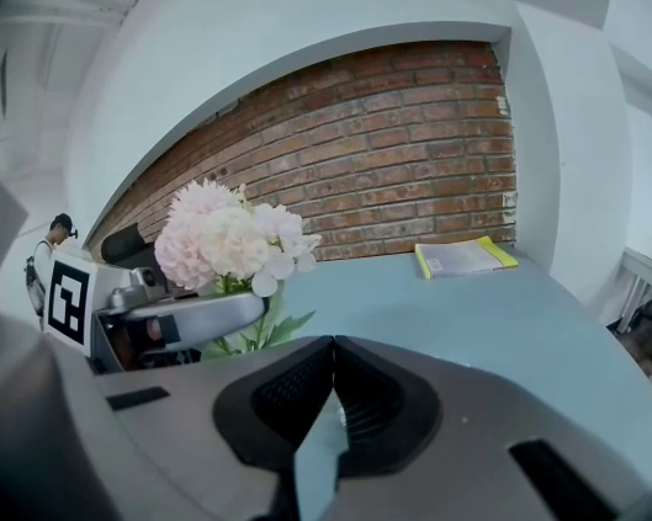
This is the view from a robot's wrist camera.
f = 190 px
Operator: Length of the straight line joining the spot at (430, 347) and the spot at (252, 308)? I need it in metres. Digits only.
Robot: 0.286
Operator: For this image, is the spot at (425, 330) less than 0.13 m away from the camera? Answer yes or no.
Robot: no
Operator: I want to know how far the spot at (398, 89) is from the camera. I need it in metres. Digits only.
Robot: 0.401
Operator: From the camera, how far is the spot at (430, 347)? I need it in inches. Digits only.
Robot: 10.6
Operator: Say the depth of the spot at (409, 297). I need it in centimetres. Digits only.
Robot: 40.0
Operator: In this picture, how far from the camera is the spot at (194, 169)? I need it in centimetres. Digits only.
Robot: 71.9
